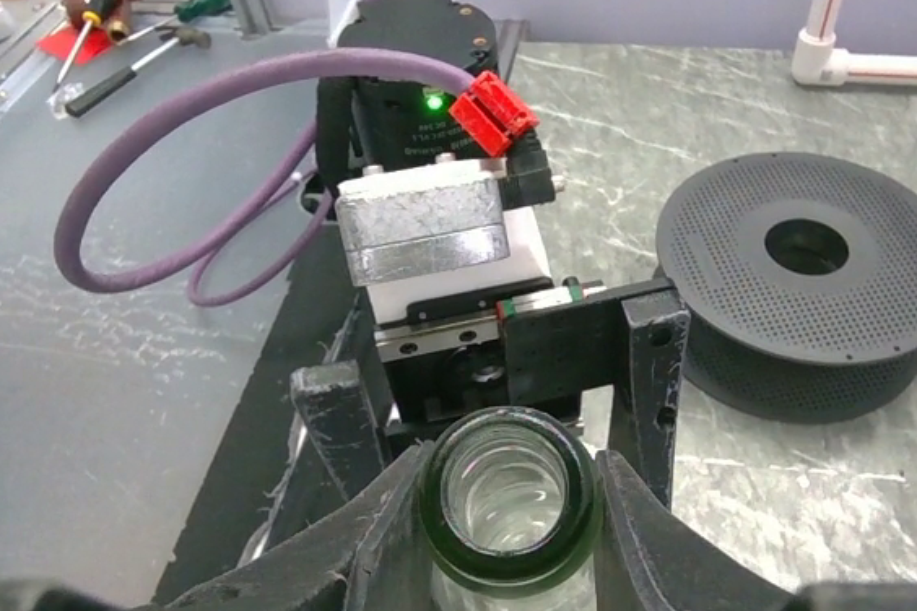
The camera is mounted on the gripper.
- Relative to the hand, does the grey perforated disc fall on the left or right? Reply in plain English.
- Horizontally, the grey perforated disc is offset from the gripper to the right.
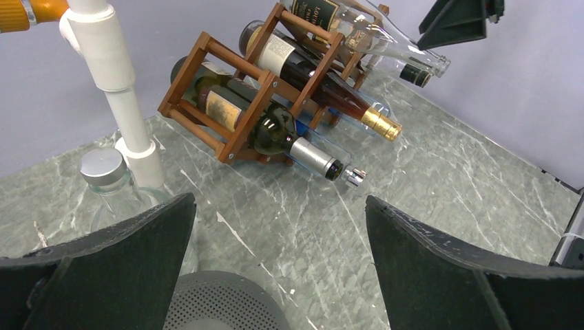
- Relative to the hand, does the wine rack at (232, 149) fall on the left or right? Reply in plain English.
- Horizontally, the wine rack is offset from the gripper to the left.
